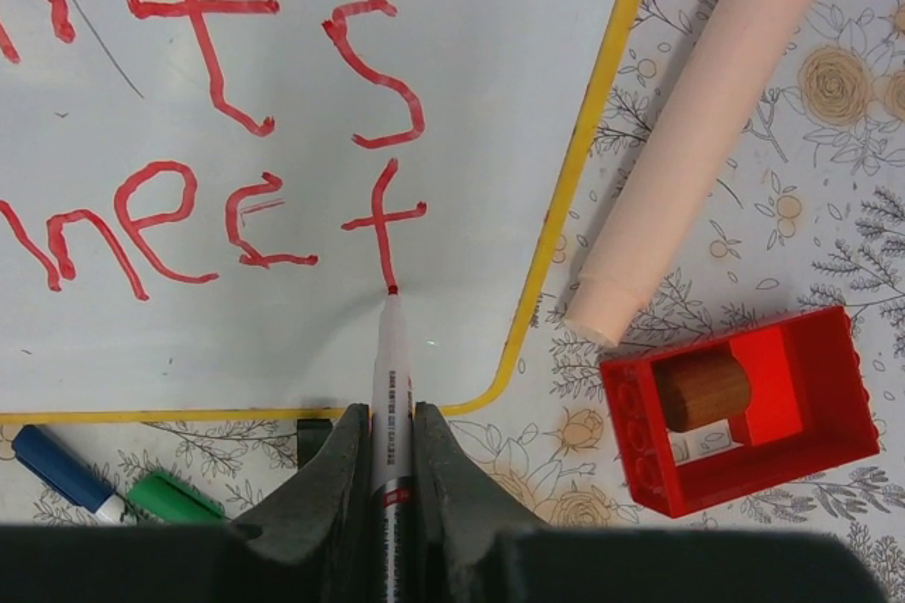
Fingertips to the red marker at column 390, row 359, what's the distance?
0.016 metres
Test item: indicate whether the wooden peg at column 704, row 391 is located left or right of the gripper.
Right
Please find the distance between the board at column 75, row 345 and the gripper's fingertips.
0.113 metres
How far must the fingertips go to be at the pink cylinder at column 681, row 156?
0.181 metres
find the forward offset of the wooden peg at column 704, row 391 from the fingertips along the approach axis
0.059 metres
